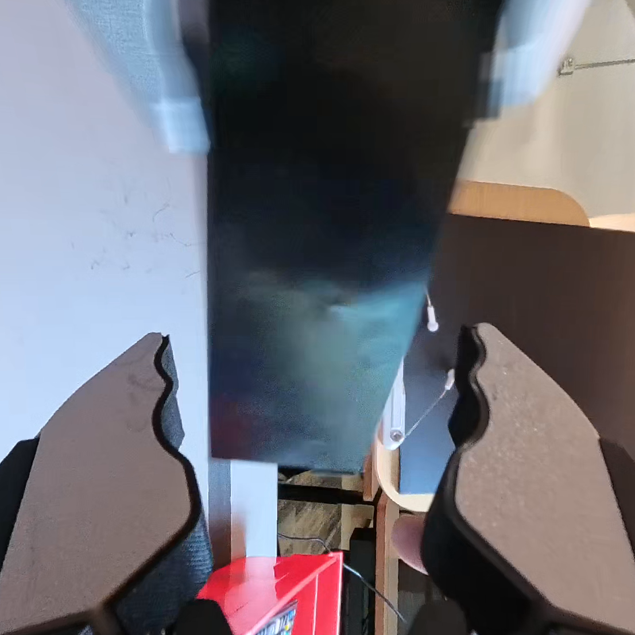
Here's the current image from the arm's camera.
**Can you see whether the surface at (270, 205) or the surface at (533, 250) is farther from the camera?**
The surface at (533, 250)

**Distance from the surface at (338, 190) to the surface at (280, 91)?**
25 mm

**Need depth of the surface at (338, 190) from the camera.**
116 mm

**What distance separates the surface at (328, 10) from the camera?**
106 mm

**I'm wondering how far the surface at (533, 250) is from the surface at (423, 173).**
438 mm

